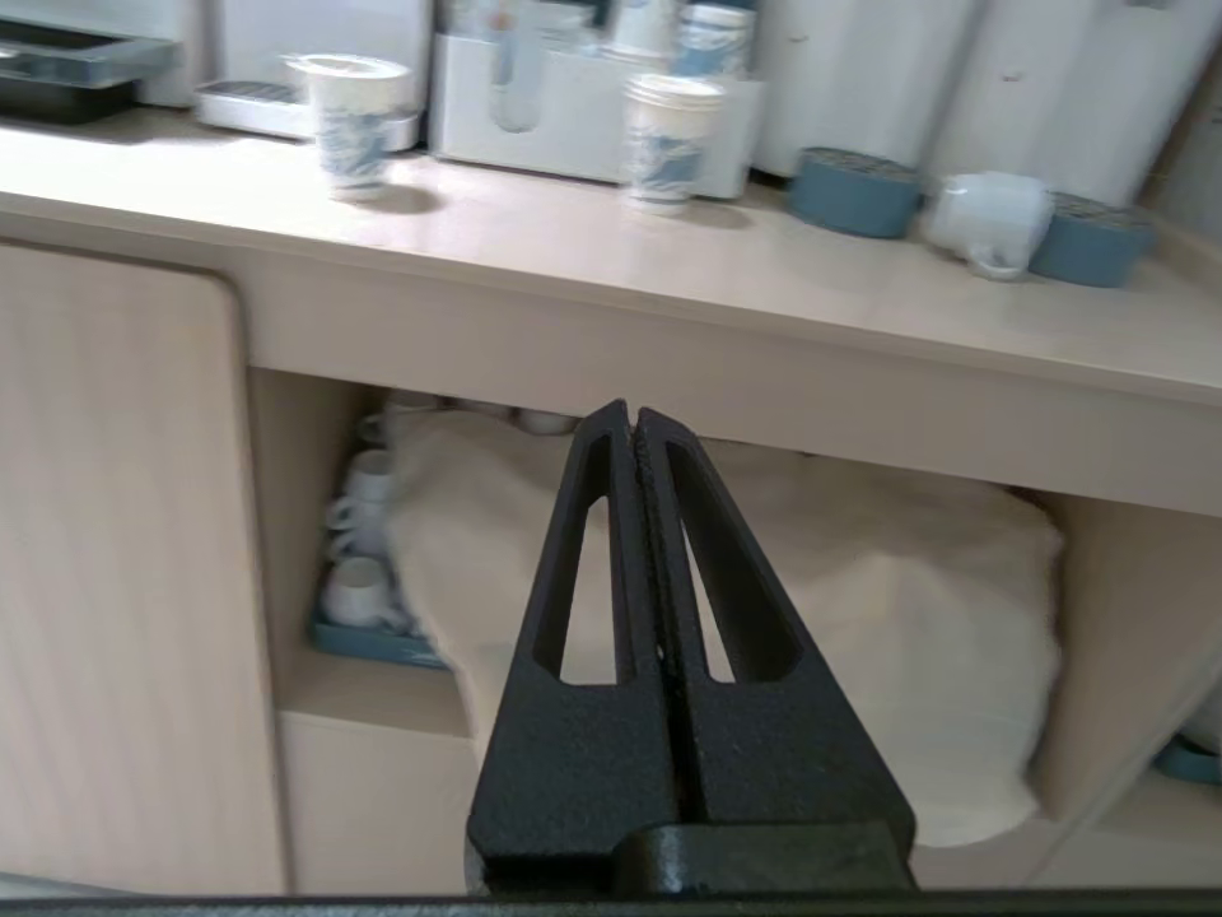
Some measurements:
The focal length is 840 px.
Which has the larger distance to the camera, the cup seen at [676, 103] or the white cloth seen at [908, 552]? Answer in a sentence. Depth comparison of the cup seen at [676, 103] and the white cloth seen at [908, 552]: the farther is the white cloth.
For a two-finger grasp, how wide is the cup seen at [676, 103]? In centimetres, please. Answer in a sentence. To fit around the cup seen at [676, 103], the fingers should spread 6.4 centimeters.
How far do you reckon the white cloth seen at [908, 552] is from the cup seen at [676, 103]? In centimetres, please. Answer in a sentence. distance from the white cloth seen at [908, 552] to the cup seen at [676, 103] is roughly 47.5 centimeters
